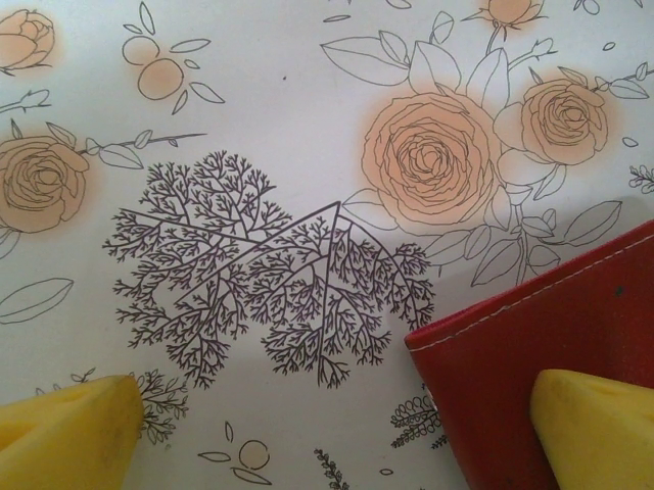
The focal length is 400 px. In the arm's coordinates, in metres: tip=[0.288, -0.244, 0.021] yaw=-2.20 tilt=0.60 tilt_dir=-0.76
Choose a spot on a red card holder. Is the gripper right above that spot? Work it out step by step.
Red card holder: pixel (582, 316)
Where the gripper would land: (335, 384)
Gap right in the image ≈ 0.057 m
Gap up in the image ≈ 0.017 m
Image right, in the arm's axes = (cos(yaw), sin(yaw)) = (cos(-2.20), sin(-2.20)) = (-0.589, -0.808)
Image up, in the arm's axes = (-sin(yaw), cos(yaw)) = (0.808, -0.589)
Move = gap right × image right + gap up × image up = 0.057 × (-0.589, -0.808) + 0.017 × (0.808, -0.589) = (-0.020, -0.056) m
Goal = tip + move = (0.288, -0.244) + (-0.020, -0.056) = (0.268, -0.300) m
Length of the move = √((-0.020)² + (-0.056)²) = 0.059 m
Lined up (within 0.02 m)? 0.059 ≥ 0.02, so no
